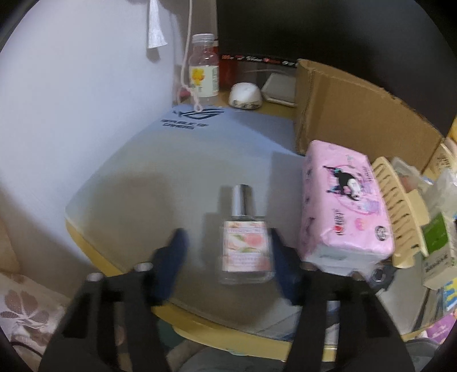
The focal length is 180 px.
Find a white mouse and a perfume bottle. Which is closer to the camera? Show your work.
White mouse: pixel (245, 94), depth ~ 29.3 cm
Perfume bottle: pixel (246, 257), depth ~ 9.8 cm
Depths: 9.8 < 29.3
Closer: perfume bottle
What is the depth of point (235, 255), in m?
0.099
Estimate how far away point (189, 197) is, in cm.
15.8
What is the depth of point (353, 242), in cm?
8.1
